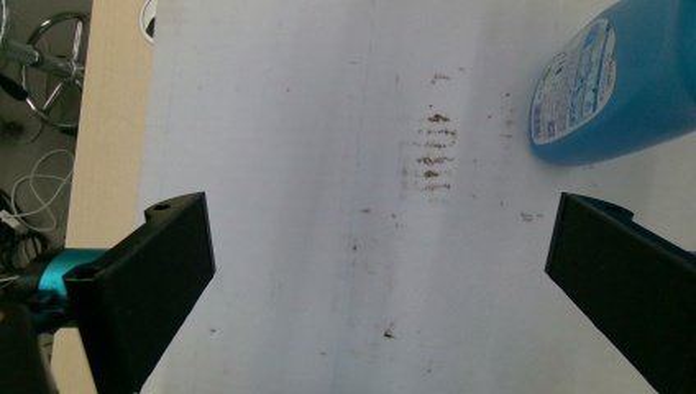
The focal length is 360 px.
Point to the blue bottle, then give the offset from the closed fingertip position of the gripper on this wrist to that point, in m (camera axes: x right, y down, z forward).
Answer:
(616, 84), offset (0.114, -0.059, 0.049)

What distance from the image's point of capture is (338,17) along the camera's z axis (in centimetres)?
30.0

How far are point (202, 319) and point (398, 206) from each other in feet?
0.656

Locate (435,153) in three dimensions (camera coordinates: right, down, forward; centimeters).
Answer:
(7.0, -3.5, 28.6)

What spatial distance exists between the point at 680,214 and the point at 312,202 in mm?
276

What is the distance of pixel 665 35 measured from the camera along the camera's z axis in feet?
0.437

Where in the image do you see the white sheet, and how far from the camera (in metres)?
(314,164), 0.302 metres

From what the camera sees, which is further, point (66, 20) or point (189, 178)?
point (66, 20)

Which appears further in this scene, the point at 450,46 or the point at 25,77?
the point at 25,77

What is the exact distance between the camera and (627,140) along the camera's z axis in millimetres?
178

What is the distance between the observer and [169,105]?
1.064 ft

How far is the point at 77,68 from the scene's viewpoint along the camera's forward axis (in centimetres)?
100.5

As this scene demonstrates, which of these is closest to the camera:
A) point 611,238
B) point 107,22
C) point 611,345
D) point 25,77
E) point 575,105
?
point 611,238

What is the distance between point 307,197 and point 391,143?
8.3 centimetres

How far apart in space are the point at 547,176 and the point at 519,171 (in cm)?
2.1

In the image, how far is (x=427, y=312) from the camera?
286 millimetres

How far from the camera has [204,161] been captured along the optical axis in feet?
1.044

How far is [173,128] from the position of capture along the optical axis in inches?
12.73

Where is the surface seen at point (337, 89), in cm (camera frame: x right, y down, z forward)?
(-0.9, -9.0, 30.0)
